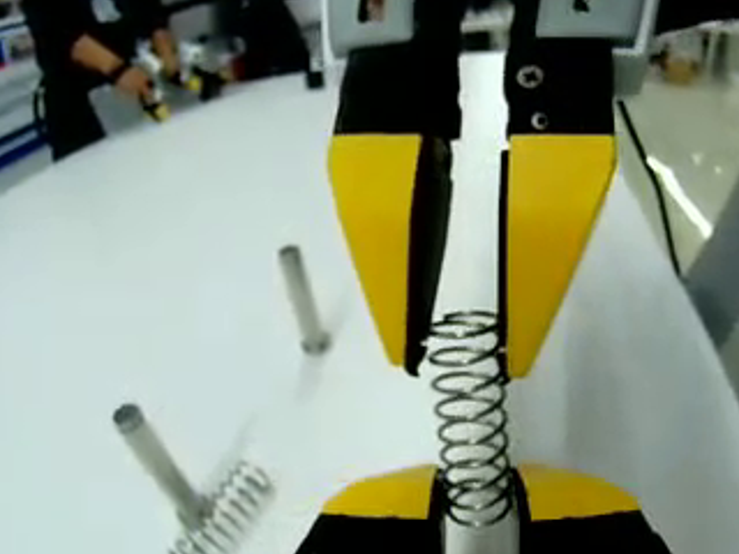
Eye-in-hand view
- point <342, 483>/point <620, 15> closer to camera: Point <620, 15>.
- foreground pick, point <280, 280> vs point <285, 382>: Point <285, 382>.
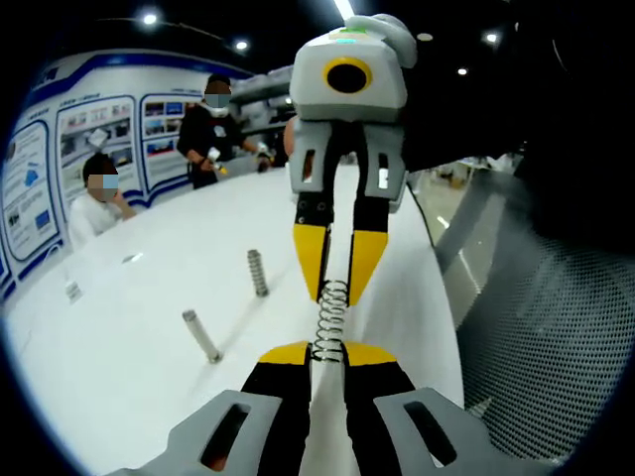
- point <186, 106>/point <427, 335> closer to camera: Point <427, 335>.
- foreground pick, the ribbed pin at <259, 274> vs the bare pin at <201, 335>: The bare pin.
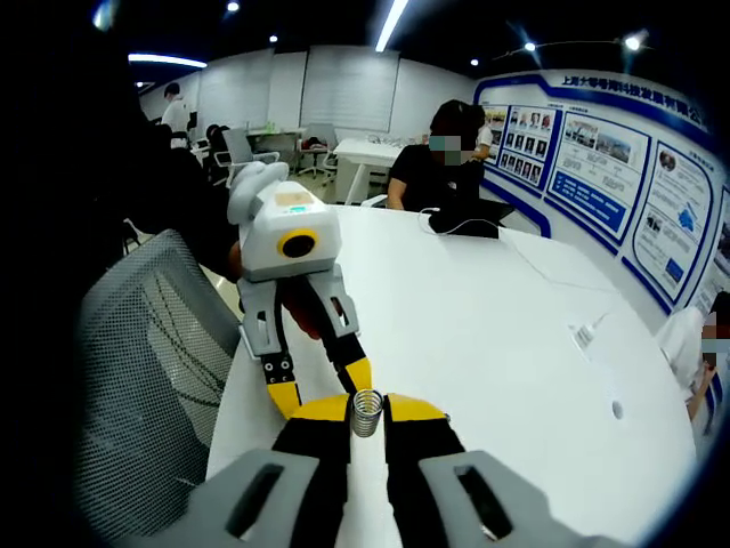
- point <522, 407>/point <390, 90> closer to camera: Point <522, 407>.
- foreground pick, point <246, 441> vs point <456, 270>: Point <246, 441>.
